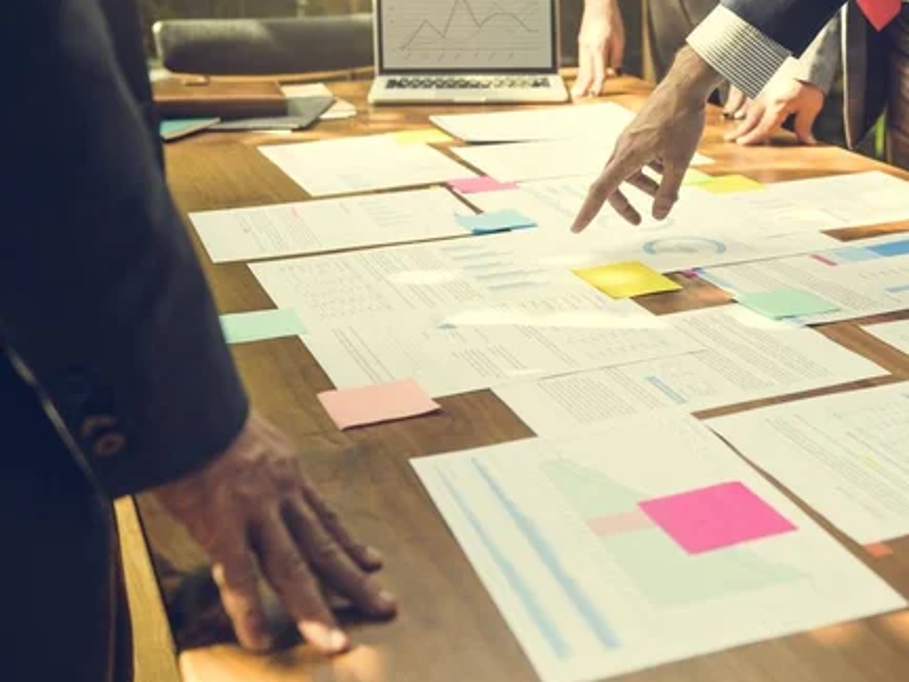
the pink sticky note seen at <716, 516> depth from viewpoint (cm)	112.2
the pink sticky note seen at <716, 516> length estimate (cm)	8.5
